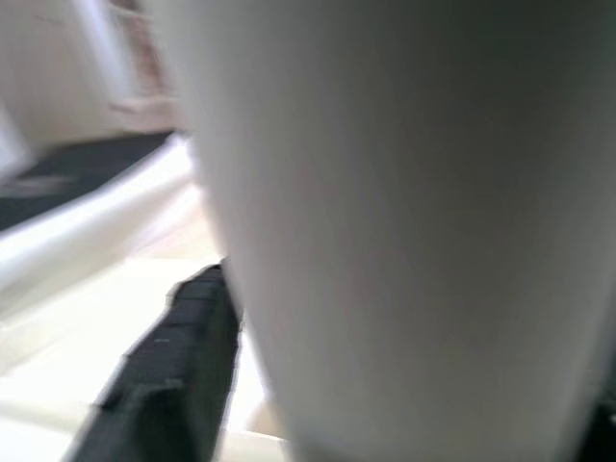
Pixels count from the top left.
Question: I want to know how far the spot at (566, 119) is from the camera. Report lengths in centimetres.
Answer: About 4.3 centimetres.

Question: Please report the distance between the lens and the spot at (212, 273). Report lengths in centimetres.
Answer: About 8.4 centimetres.

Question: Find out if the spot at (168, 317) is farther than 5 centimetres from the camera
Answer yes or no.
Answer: Yes.

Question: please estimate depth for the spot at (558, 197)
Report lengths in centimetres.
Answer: About 4.8 centimetres.

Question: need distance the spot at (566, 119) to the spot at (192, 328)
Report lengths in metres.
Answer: About 0.062 metres.

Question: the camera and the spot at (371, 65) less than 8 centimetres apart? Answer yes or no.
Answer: Yes.

